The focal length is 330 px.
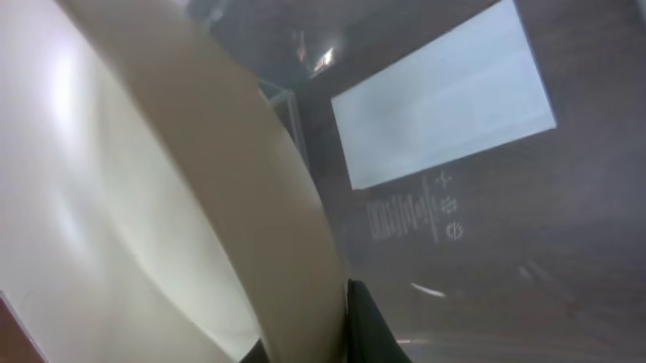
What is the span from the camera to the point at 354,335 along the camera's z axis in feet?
0.219

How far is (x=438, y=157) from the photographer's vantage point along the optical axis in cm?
19.5

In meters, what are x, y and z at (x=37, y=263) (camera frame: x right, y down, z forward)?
(-0.145, 0.043, 0.167)

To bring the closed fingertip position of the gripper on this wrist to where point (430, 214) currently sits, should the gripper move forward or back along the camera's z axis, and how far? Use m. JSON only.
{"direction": "forward", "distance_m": 0.105}

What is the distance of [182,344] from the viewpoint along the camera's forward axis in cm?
17.0

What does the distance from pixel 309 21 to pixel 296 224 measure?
23.0 centimetres

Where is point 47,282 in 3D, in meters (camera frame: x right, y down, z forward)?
(-0.143, 0.054, 0.170)

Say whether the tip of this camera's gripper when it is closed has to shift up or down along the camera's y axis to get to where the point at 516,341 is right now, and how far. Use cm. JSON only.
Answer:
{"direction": "down", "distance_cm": 5.0}

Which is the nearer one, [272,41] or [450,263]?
[450,263]

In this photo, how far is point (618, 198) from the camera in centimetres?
14.3

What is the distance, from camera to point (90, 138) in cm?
14.1

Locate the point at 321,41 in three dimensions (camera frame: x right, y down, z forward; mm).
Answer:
(1, -107, 251)

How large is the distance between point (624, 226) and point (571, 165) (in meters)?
0.033

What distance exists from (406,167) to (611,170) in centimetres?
9.9

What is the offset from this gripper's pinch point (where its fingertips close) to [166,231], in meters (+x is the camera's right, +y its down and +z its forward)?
(-0.073, -0.011, 0.060)

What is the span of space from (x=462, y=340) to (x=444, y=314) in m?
0.017

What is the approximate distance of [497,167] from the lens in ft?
0.574

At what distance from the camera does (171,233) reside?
15.4 centimetres

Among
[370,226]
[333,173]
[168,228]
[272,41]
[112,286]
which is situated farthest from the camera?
[272,41]

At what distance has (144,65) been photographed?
0.205 ft

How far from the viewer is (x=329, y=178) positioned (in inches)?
9.91

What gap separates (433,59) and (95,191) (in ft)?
0.642

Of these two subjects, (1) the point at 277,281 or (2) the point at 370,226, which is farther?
(2) the point at 370,226

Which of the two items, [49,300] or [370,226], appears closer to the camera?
[49,300]

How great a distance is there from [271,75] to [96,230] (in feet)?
0.616

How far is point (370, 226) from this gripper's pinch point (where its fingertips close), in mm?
138

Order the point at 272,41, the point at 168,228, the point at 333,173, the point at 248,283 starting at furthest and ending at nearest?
the point at 272,41 > the point at 333,173 > the point at 168,228 > the point at 248,283
